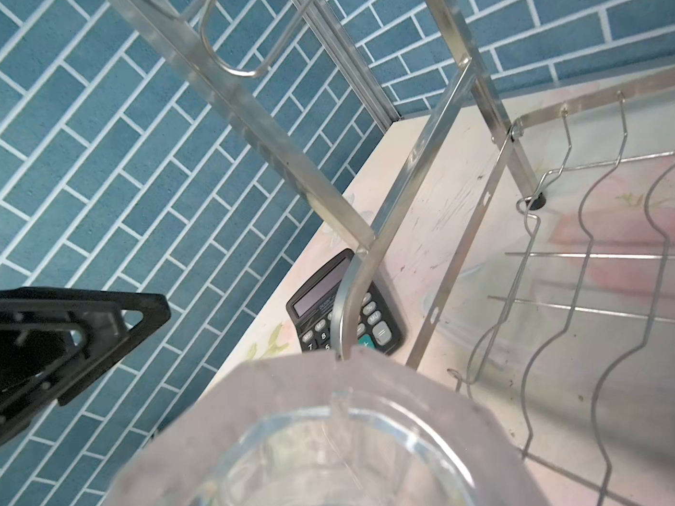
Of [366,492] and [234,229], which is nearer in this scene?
[366,492]

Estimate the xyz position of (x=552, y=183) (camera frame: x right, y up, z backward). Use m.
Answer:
(0.207, 0.062, -0.327)

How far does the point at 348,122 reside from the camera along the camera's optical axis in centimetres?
66.1

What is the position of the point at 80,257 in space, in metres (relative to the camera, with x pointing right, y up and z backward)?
(-0.387, -0.008, -0.473)

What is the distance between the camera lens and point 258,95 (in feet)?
1.861

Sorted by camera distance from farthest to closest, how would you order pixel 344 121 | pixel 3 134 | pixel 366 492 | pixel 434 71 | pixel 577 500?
pixel 344 121
pixel 434 71
pixel 3 134
pixel 366 492
pixel 577 500

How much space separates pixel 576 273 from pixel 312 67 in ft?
1.734

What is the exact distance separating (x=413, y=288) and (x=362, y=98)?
1.446 feet

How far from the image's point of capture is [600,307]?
0.236m

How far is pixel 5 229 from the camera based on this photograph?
426 millimetres

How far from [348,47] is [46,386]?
2.121 ft

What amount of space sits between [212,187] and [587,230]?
1.666 ft

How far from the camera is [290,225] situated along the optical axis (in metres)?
0.637

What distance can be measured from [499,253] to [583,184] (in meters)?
0.088

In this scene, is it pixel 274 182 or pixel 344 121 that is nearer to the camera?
pixel 274 182

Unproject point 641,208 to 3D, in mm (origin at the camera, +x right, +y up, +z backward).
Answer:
(231, 31, -260)

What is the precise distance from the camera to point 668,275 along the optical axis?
22.2 centimetres

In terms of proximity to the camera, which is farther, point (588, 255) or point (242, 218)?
point (242, 218)

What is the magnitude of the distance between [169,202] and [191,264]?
104mm

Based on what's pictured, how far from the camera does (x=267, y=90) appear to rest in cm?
57.3

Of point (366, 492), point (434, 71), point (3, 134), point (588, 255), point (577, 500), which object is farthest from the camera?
point (434, 71)

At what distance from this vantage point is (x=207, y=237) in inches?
22.12

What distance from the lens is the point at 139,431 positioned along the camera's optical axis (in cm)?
55.5
